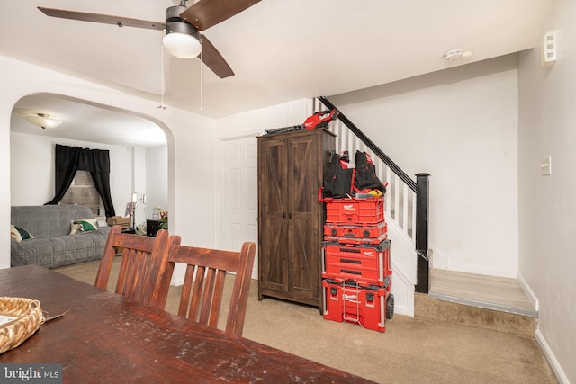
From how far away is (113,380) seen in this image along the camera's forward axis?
23.8 inches

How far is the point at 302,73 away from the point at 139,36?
1441 millimetres

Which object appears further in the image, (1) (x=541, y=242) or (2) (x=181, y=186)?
(2) (x=181, y=186)

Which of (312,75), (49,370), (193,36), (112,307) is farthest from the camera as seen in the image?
(312,75)

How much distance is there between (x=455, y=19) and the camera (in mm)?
1889

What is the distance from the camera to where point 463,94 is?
10.4 feet

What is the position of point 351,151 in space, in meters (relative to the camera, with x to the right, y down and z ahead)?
(0.77, -0.49, 3.24)

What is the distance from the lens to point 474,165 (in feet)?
10.3

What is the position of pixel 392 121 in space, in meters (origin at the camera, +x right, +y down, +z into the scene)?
(1.39, -0.93, 3.57)

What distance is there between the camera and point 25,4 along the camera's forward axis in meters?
1.71

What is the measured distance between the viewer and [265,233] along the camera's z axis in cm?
313

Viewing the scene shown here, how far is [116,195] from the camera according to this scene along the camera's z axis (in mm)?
6879

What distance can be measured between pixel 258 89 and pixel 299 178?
1.16 metres

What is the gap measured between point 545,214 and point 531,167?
2.00ft

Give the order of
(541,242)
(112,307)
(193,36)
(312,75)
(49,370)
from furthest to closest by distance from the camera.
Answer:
(312,75) > (541,242) > (193,36) > (112,307) > (49,370)

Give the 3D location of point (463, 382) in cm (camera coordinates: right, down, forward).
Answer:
(112, 122, 172)

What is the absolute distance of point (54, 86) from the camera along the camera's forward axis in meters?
2.59

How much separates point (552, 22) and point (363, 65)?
1306 millimetres

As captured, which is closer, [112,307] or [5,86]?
[112,307]

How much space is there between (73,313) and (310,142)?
92.1 inches

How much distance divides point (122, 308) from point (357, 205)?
204 cm

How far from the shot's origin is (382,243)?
2.56 m
